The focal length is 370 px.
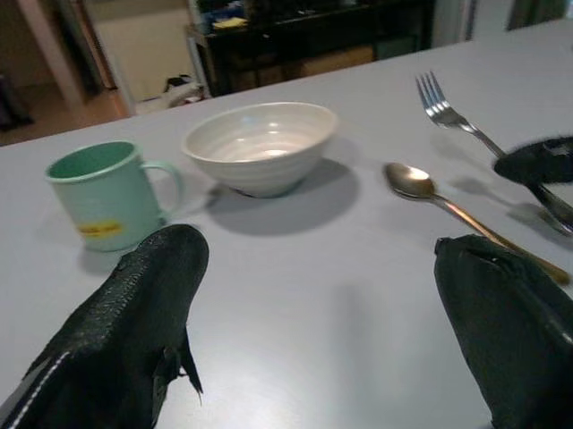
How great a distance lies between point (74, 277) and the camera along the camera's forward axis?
304mm

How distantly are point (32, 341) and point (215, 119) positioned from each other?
10.37 inches

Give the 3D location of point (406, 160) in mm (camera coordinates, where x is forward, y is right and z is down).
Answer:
(395, 128, -61)

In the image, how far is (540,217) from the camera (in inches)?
11.48

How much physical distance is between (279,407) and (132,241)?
0.678 feet

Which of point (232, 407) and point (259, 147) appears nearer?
point (232, 407)

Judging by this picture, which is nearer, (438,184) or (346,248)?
(346,248)

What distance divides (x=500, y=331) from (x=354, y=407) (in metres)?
0.14

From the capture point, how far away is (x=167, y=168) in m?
0.32

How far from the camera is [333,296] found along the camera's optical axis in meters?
0.25

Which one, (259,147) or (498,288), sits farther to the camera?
(259,147)

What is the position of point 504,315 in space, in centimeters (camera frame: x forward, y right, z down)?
(7.0, 4.2, 1.9)

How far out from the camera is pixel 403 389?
7.67 inches

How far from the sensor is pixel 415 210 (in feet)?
1.05

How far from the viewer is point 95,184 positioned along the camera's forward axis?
0.944 ft

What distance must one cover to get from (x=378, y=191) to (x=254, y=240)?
129 millimetres

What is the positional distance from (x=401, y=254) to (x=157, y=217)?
22.2cm

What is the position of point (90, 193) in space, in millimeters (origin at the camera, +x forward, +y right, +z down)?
(290, -159, -19)

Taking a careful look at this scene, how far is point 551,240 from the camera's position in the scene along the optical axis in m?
0.27

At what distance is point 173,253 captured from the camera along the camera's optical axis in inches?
3.14

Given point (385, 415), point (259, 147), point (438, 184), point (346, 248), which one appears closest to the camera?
point (385, 415)

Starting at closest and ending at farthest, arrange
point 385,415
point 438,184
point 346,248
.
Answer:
point 385,415 < point 346,248 < point 438,184
